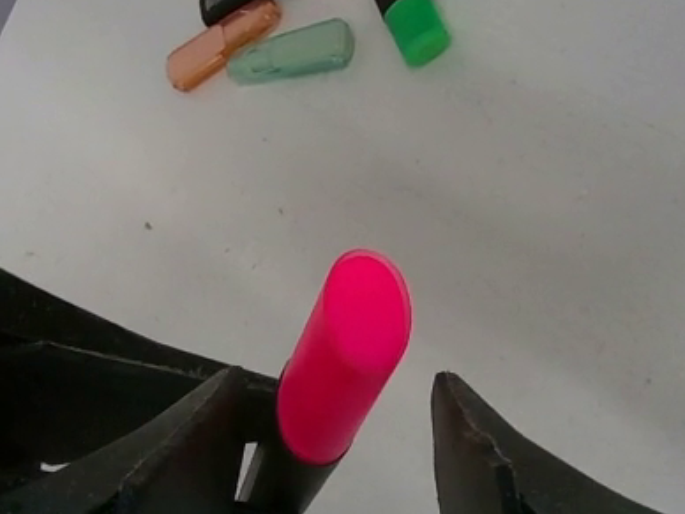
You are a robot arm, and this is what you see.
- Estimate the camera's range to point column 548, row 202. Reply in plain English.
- In this image, the depth of point column 548, row 202 is roughly 325 mm.
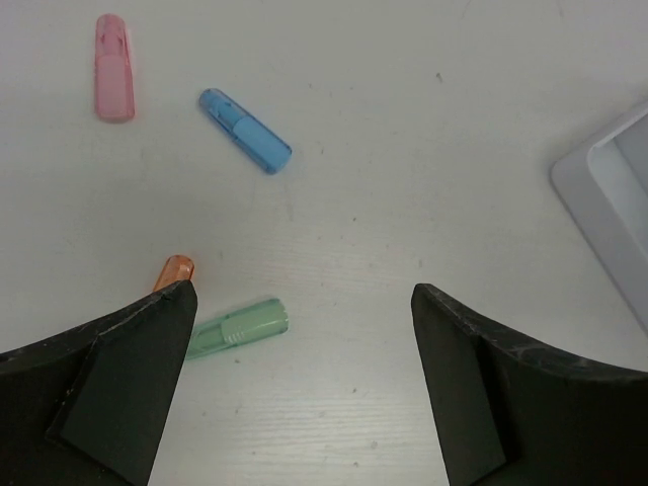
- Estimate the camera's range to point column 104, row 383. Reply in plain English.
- In this image, the depth of point column 104, row 383 is roughly 89 mm.
